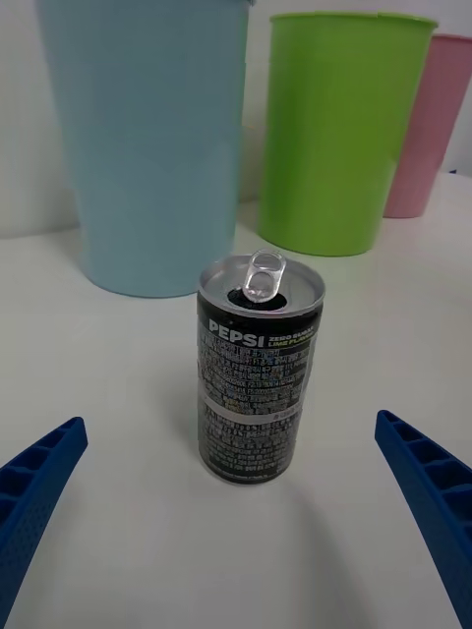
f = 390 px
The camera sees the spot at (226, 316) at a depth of 14.3 cm.
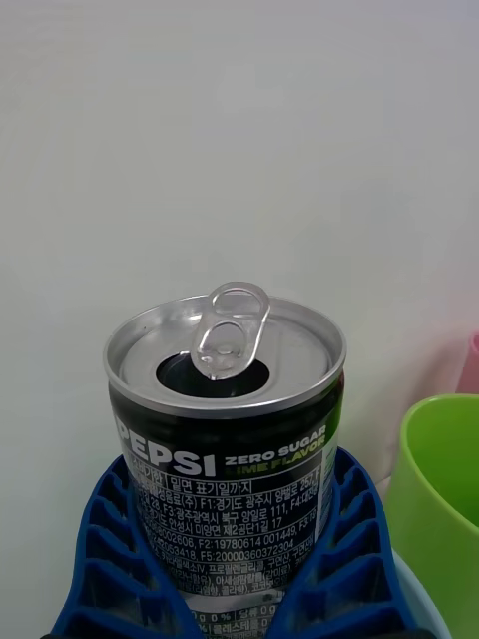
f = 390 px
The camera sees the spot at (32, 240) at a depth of 19.3 cm.
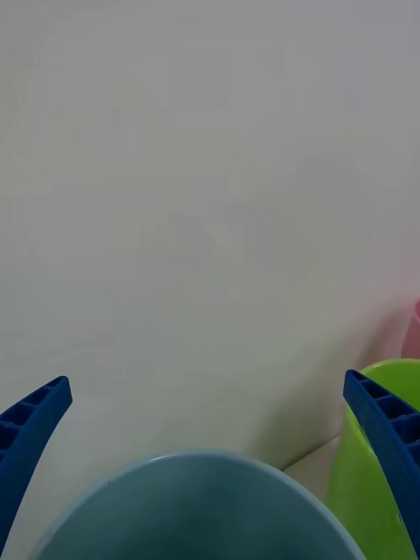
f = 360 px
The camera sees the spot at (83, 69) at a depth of 18.4 cm.
